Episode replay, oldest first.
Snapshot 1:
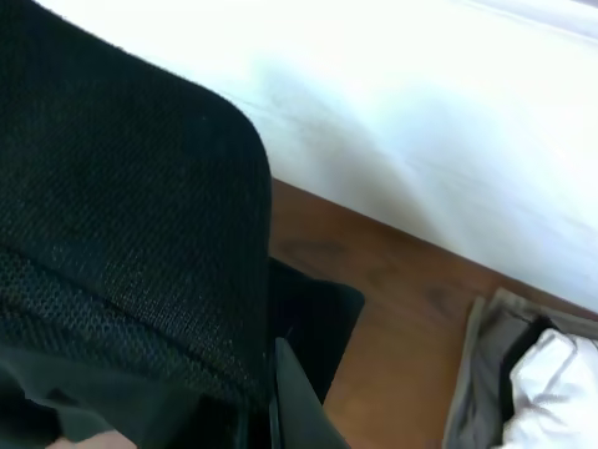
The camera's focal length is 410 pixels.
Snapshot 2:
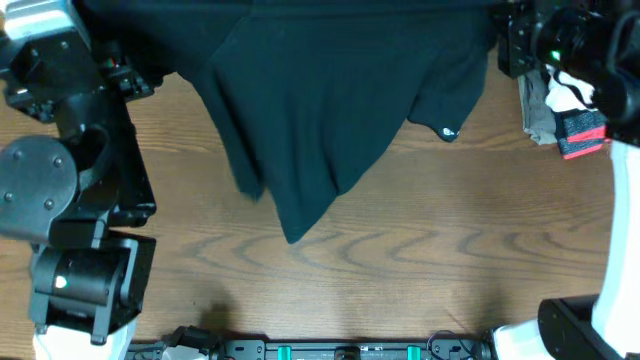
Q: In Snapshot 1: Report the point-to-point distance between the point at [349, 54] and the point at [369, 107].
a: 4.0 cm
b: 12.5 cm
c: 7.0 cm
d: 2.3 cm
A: c
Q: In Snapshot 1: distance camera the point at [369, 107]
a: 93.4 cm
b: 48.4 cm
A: b
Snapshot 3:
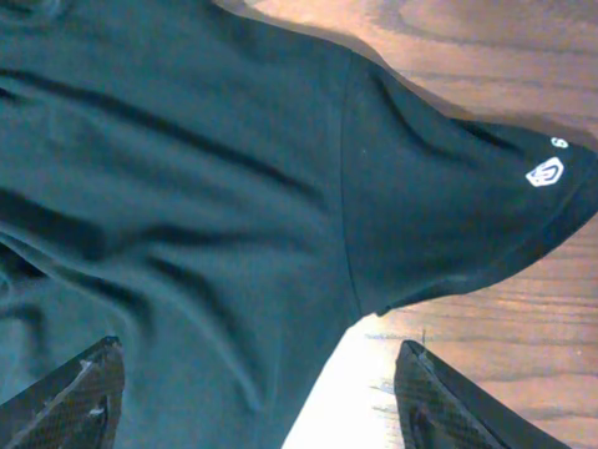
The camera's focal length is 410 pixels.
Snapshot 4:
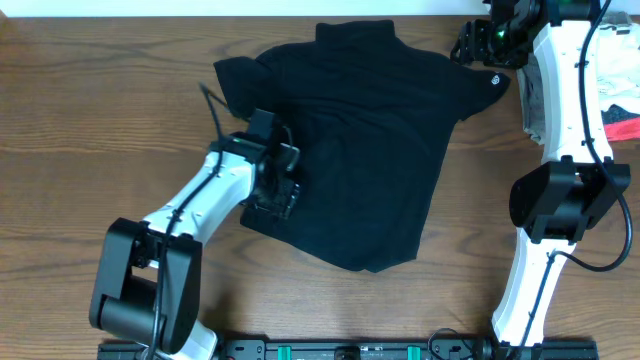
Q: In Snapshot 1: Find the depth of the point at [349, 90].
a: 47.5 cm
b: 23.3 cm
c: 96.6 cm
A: a
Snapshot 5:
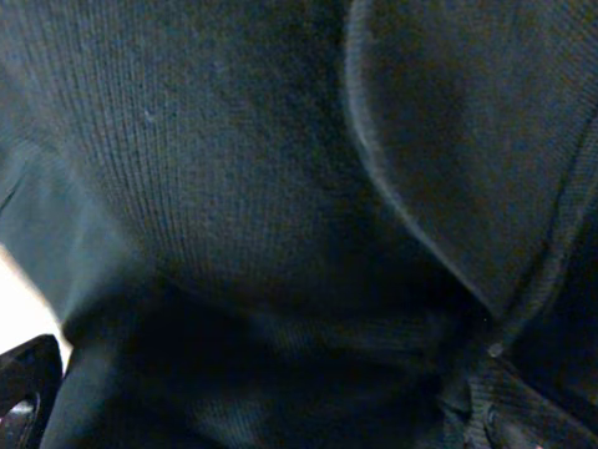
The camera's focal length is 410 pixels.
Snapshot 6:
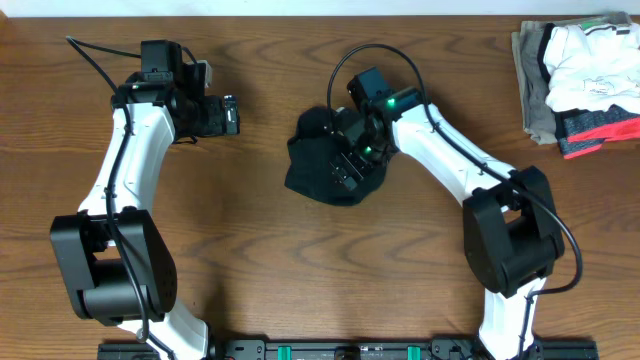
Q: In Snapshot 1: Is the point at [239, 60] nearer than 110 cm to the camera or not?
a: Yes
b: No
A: a
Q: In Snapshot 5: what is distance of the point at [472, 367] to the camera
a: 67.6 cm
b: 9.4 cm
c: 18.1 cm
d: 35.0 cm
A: b
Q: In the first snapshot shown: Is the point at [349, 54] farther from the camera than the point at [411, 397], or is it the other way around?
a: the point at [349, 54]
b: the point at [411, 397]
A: b
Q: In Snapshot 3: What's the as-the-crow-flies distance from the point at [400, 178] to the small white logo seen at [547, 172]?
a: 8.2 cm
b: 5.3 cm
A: a
